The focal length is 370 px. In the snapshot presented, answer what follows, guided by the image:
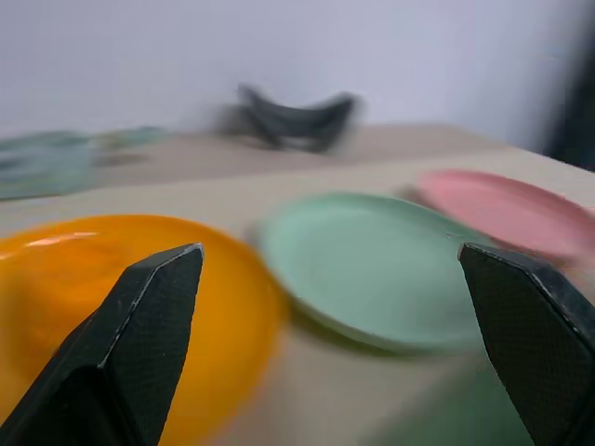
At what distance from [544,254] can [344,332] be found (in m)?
0.212

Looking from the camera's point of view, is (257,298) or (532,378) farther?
(257,298)

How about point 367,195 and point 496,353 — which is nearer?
point 496,353

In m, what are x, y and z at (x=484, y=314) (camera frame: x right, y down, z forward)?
(0.046, 0.022, 0.089)

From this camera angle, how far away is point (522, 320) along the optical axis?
0.074m

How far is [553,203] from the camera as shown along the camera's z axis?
0.426 metres

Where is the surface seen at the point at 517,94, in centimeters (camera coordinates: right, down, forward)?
(54.7, -32.6, 90.2)

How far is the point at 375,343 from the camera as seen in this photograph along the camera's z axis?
0.690 ft

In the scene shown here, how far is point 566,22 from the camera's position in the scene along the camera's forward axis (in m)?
0.875

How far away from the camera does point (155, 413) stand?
0.069 m

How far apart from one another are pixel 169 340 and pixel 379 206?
306 mm

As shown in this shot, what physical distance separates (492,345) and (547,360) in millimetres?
19

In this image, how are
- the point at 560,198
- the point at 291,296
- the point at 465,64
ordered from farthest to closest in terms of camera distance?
the point at 465,64
the point at 560,198
the point at 291,296

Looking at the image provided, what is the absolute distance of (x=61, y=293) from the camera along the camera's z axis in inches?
6.45

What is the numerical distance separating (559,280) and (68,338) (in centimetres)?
9.0

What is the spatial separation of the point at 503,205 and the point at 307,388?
35.1cm

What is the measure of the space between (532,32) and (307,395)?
3.251 ft

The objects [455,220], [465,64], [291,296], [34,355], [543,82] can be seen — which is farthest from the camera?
[543,82]

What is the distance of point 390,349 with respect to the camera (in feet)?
0.711

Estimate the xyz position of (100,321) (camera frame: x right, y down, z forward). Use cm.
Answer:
(-3.3, 1.6, 6.2)

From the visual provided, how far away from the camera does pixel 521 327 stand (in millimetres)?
74

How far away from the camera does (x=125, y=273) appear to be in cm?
7.4

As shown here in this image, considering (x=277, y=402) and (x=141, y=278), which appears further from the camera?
(x=277, y=402)
